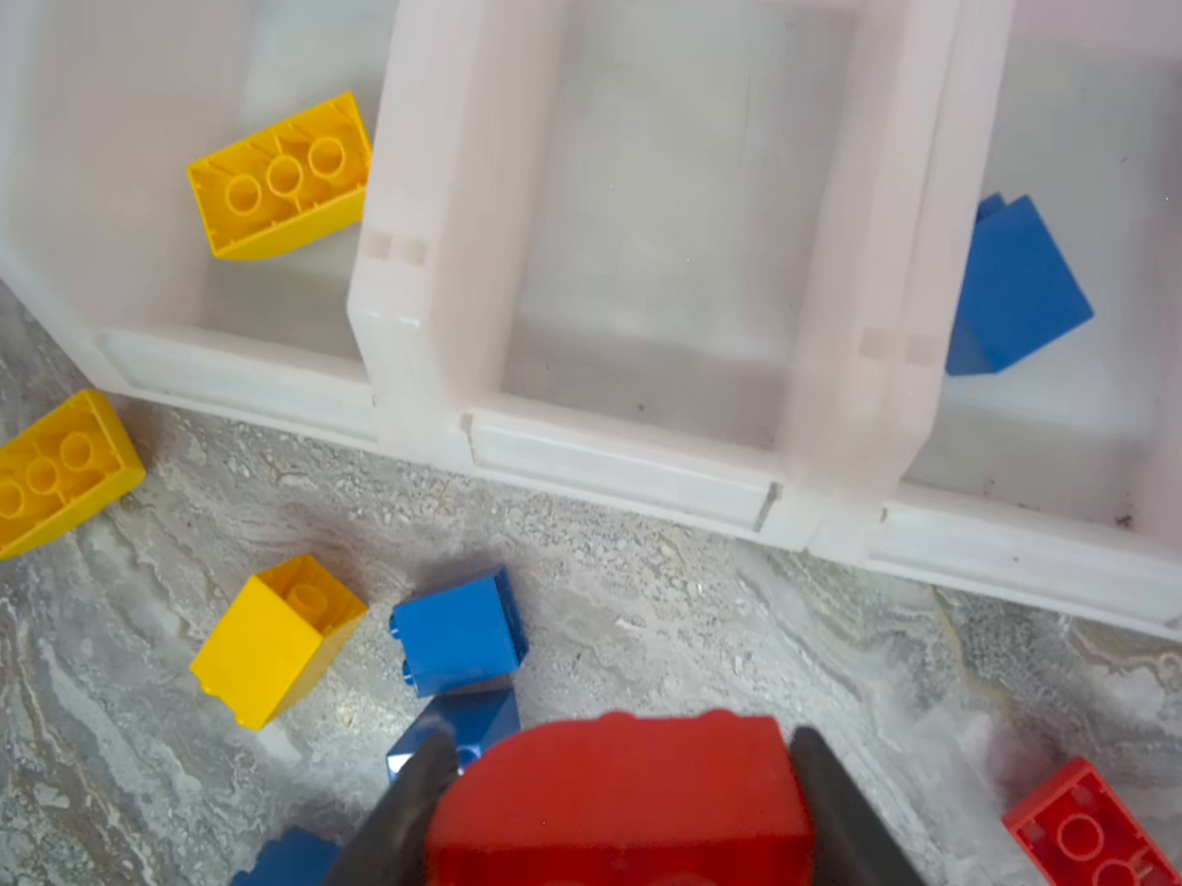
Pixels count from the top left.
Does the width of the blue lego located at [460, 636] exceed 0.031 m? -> yes
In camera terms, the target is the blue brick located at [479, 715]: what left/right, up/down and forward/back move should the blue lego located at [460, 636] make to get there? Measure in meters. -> 0.008 m right, 0.023 m down, 0.005 m back
